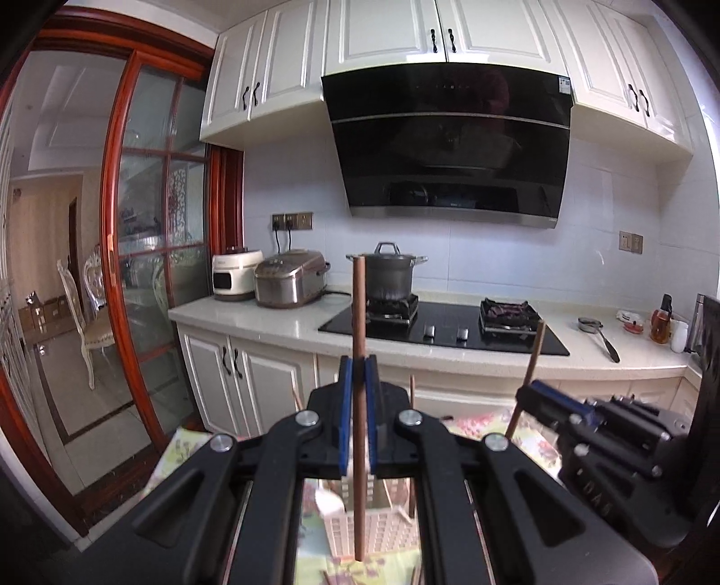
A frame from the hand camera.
Range to the brown wooden chopstick at (359, 315)?
A: 0.144 meters
B: 0.315 meters
C: 0.066 meters
D: 0.030 meters
A
What's the camera depth reading for the white spoon at (329, 500)?
A: 0.425 meters
B: 0.124 meters
C: 0.788 meters
D: 0.229 meters
D
What distance is the pot at (387, 275) from the camera at?
A: 0.426 meters
B: 0.933 meters
C: 2.043 meters
D: 0.195 meters
B
In this picture, how far from the camera is the white slotted utensil basket at (383, 531)?
A: 0.373 meters
B: 0.237 meters
B
Given the point at (167, 377) and the kitchen counter at (279, 324), return the one farther from the camera.
A: the kitchen counter at (279, 324)
B: the point at (167, 377)
B
Identify the one closer to the camera: the point at (264, 67) or the point at (161, 338).
A: the point at (161, 338)
B: the point at (264, 67)
B
